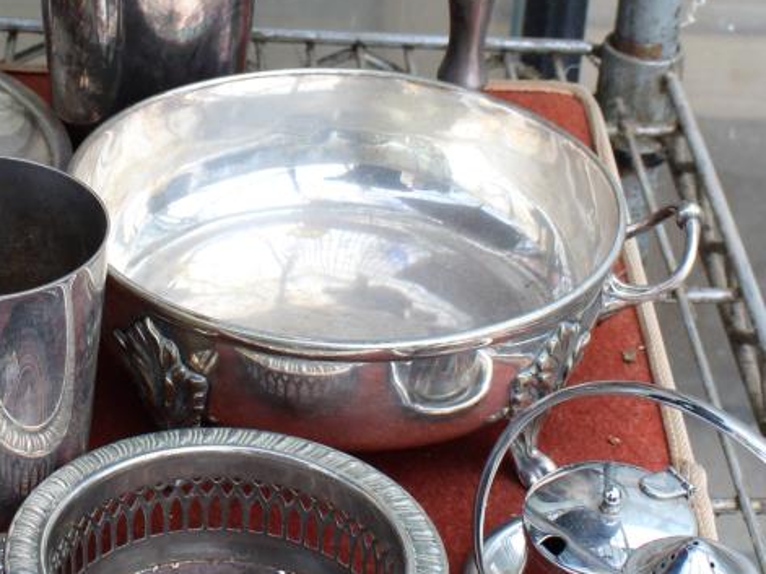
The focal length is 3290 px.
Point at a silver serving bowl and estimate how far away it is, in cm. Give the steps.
Pixel: (352, 254)
Endpoints: (109, 244), (683, 269)
Span in the image = sqrt((683 - 109)^2 + (269 - 244)^2) = 575 px
True span: about 20.8 cm
Depth = focal length * true span / span in the image = 3290 * 20.8 / 575 = 119.0 cm
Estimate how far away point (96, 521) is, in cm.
104.4
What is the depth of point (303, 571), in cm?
104.9
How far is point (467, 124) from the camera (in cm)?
123.2
